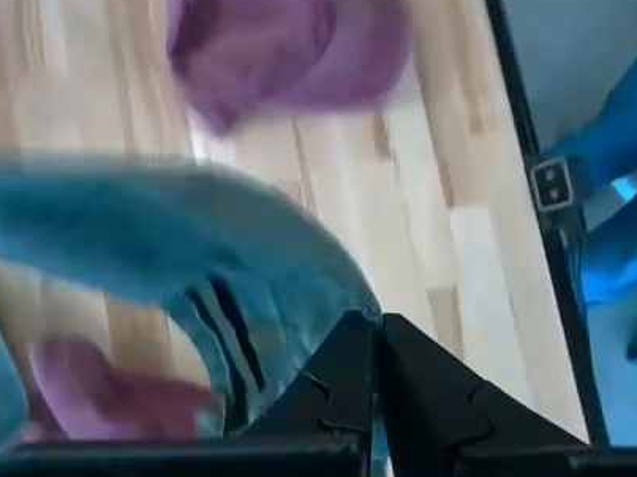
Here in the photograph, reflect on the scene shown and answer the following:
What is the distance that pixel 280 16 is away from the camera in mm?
443

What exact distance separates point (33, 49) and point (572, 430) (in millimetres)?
593

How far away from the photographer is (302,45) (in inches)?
17.18

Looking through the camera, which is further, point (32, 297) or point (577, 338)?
point (577, 338)

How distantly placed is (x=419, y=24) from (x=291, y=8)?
150 mm

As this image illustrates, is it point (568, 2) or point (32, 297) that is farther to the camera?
point (568, 2)

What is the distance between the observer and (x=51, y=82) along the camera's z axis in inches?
17.12

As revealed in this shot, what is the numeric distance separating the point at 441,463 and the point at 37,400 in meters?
0.399

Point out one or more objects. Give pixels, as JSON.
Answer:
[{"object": "grey hat", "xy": [305, 319]}]

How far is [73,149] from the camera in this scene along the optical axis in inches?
16.87

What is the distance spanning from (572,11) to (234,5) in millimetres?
1647

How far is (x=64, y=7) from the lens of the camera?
0.449 meters

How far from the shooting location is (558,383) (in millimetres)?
482

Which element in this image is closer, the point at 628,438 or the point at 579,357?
the point at 579,357

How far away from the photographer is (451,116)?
1.670 ft

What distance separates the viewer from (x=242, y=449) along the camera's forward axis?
0.034m

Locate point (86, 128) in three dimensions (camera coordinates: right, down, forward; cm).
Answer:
(-19.2, -9.1, 43.4)

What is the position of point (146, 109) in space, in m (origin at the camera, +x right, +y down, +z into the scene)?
(-0.147, -0.110, 0.447)
